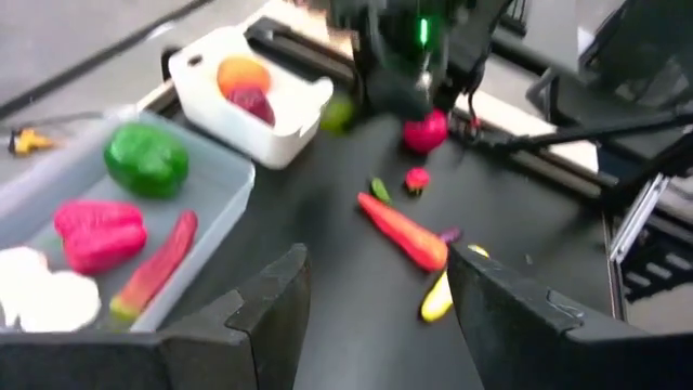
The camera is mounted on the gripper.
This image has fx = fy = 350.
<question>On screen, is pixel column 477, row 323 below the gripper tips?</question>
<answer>yes</answer>
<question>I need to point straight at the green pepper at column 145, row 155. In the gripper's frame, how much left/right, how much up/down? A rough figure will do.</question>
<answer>0.24 m left and 0.03 m down</answer>
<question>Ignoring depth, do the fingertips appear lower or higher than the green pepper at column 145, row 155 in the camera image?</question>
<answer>lower</answer>
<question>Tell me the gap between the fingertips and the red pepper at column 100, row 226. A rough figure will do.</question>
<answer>0.34 m</answer>
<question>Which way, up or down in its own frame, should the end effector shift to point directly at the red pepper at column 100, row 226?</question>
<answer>down</answer>
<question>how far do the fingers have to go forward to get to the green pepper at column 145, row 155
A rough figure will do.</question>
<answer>0.28 m</answer>
